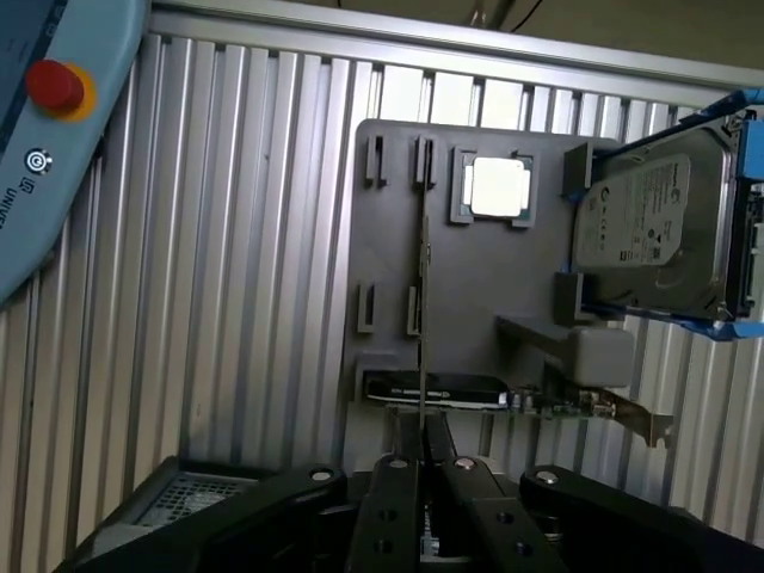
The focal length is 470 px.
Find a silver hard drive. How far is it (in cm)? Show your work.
Position in the image: (651, 227)
Edges: (658, 312), (675, 132)
Span in the image = √((675 − 658)² + (312 − 132)²) = 181 px
Actual span ≈ 10.1 cm
Depth = focal length × actual span / span in the image = 470 × 10.1 / 181 = 26.2 cm
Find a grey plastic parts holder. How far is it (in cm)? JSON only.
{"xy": [479, 300], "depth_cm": 36.3}
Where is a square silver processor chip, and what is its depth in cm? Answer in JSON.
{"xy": [496, 188], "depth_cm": 34.7}
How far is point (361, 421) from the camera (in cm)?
37.3
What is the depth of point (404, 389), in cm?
29.1
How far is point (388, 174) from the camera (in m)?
0.355
